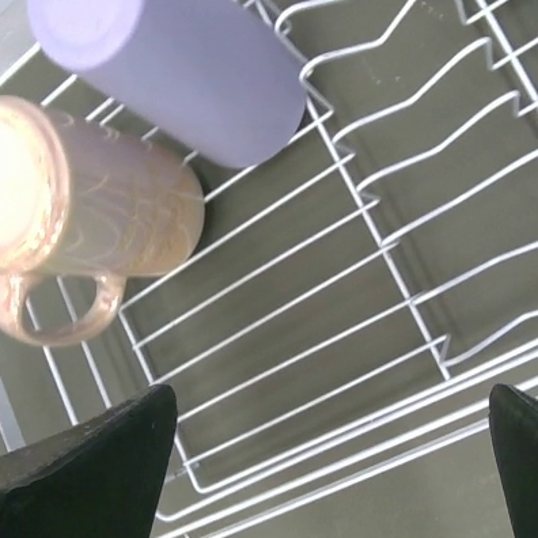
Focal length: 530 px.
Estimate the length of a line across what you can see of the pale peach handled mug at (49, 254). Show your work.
Physical size ≈ 12.2 cm
Edges: (21, 340), (92, 125)
Size in the image = √((92 - 21)² + (340 - 125)²) = 226 px
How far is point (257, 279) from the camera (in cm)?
35.7
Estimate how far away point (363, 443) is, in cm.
33.5
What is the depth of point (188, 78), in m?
0.24
